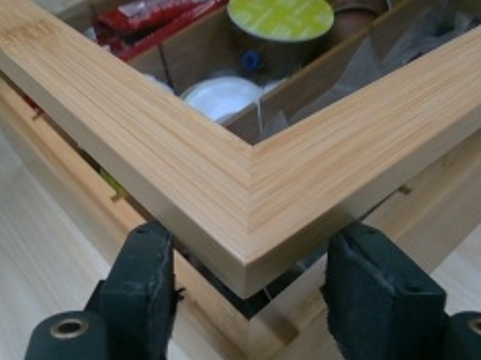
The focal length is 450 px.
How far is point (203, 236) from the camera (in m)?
0.082
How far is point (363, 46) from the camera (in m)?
0.202
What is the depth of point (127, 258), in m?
0.081
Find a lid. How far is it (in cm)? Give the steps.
Pixel: (277, 13)
Edges: (230, 13), (332, 13)
Size in pixels = 332 - 230 = 102 px
Actual size ~ 5.2 cm
Depth = focal length * actual size / size in pixels = 450 * 5.2 / 102 = 22.9 cm
